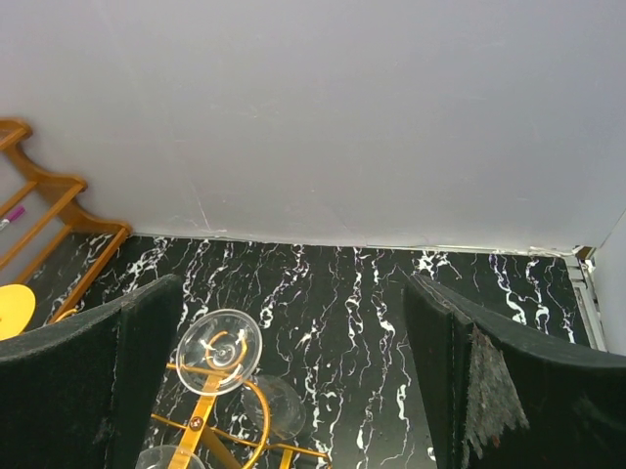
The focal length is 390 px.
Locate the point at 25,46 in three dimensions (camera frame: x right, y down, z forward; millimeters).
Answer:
(-471, -314, 623)

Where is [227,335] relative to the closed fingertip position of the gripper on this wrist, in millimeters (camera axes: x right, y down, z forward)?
(-61, 61, 156)

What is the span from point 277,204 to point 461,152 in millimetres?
357

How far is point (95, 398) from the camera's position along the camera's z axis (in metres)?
0.086

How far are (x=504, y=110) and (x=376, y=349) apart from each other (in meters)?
0.419

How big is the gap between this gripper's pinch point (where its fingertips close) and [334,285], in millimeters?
590

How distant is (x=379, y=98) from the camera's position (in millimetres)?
583

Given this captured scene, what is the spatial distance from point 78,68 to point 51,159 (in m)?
0.256

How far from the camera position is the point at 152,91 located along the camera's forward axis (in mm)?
644

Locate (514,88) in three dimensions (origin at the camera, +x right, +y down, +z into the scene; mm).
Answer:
(283, -211, 536)

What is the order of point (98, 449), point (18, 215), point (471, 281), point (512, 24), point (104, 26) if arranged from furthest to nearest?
point (18, 215)
point (471, 281)
point (104, 26)
point (512, 24)
point (98, 449)

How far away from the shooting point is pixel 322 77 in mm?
576

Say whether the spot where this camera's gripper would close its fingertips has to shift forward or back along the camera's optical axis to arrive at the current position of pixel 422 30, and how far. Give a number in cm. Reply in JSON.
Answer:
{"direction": "forward", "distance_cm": 35.7}

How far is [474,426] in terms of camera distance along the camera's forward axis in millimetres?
90

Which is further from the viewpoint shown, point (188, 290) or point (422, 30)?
point (188, 290)

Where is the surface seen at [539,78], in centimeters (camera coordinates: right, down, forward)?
(30.9, -21.8, 52.1)

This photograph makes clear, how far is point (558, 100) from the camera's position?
0.536 m

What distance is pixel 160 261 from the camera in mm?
833

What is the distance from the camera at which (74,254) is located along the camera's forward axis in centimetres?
87.9

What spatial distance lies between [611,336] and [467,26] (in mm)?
522

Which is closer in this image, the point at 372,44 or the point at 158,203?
the point at 372,44

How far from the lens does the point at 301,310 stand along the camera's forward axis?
70.7 cm

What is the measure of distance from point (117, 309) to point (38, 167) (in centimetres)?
91.9

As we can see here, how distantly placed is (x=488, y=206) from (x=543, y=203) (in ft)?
0.292

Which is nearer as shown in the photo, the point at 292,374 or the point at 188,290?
the point at 292,374

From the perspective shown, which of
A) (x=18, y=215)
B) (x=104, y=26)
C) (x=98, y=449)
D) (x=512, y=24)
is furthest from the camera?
(x=18, y=215)

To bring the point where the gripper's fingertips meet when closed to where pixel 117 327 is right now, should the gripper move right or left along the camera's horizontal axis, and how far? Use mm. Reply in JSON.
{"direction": "left", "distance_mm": 41}
